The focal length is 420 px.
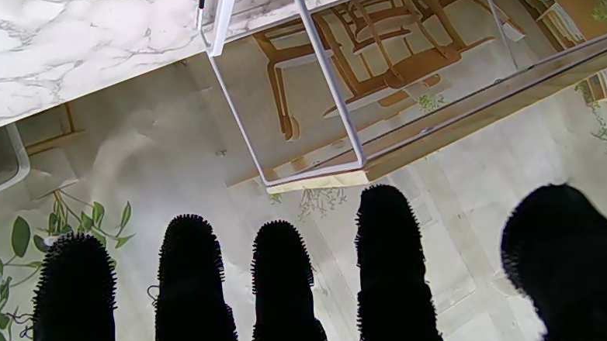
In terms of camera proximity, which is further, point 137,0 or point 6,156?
point 6,156

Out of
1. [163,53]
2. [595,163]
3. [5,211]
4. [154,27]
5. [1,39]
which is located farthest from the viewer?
[595,163]

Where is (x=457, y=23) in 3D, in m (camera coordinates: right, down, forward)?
(0.335, -0.318, 0.934)

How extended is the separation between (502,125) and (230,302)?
624 mm

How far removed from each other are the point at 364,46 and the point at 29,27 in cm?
66.5

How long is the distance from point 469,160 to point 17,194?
2.545ft

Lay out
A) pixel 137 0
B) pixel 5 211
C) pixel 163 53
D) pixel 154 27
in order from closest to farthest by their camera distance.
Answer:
1. pixel 137 0
2. pixel 154 27
3. pixel 163 53
4. pixel 5 211

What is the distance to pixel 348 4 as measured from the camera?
881mm

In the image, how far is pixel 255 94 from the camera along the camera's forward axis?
0.780m

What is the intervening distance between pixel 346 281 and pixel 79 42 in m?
0.527

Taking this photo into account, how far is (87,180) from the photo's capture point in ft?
2.178

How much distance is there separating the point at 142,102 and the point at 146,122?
0.034 metres

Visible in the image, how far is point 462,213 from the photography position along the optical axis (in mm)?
791

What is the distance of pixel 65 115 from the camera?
2.223 ft

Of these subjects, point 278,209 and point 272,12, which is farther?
point 278,209

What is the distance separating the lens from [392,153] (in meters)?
0.212

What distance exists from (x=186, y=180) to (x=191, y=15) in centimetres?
35.4

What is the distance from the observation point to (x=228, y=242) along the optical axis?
2.265 ft

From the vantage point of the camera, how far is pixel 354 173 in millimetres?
214

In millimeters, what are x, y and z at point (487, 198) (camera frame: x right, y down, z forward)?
(351, 55, 810)

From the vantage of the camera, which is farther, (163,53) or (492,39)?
(492,39)

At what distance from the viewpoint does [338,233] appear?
0.727m

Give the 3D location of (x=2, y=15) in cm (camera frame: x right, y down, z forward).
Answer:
(-19.3, -10.0, 27.4)
